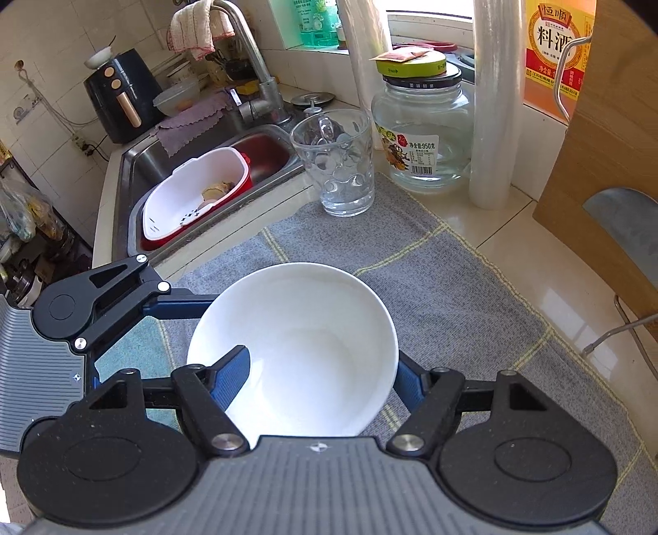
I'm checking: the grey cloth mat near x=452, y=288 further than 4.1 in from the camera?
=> Yep
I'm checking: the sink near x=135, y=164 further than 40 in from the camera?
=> Nope
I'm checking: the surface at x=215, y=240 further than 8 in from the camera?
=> Yep
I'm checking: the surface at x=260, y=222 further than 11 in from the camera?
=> Yep
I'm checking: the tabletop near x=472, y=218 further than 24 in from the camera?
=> Nope
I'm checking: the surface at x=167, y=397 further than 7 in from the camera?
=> Nope
